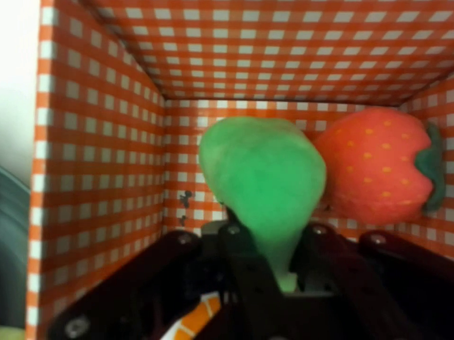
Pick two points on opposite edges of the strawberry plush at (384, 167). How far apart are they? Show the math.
Physical span ≈ 5.1 cm
Edge pixels: (368, 108), (399, 222)
Span in the image = √((399 − 368)² + (222 − 108)²) = 118 px
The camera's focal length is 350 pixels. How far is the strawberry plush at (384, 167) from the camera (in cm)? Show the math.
Distance from the camera = focal length × physical span / span in the image = 350 × 5.1 / 118 = 15.1 cm
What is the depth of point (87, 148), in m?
0.128
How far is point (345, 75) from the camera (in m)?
0.158
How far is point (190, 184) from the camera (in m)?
0.200
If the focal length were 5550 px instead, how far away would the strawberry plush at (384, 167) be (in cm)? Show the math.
Distance from the camera = focal length × physical span / span in the image = 5550 × 5.1 / 118 = 239.9 cm
